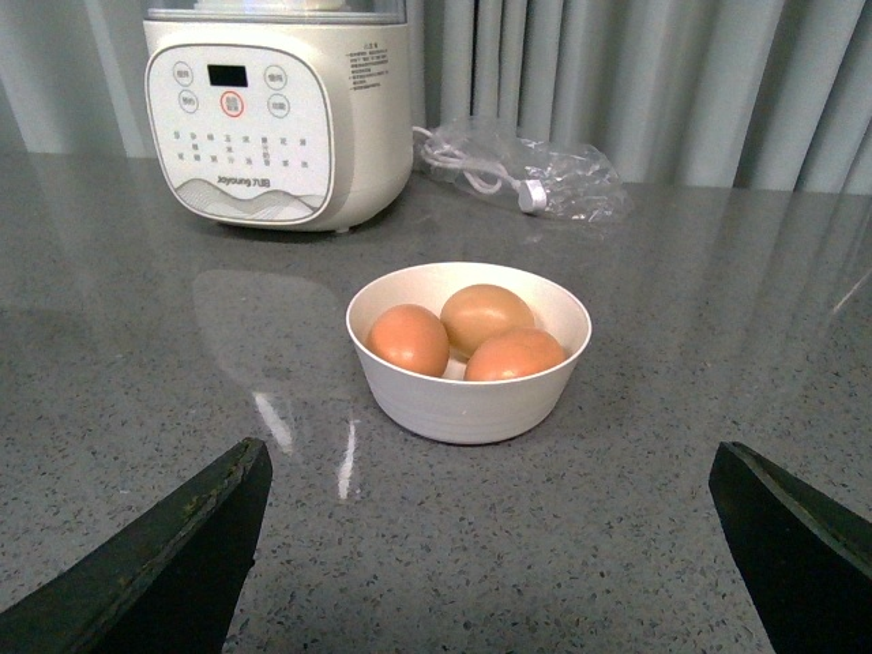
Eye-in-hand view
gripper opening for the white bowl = 10.2 cm
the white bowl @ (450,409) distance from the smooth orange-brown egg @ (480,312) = 7.0 cm
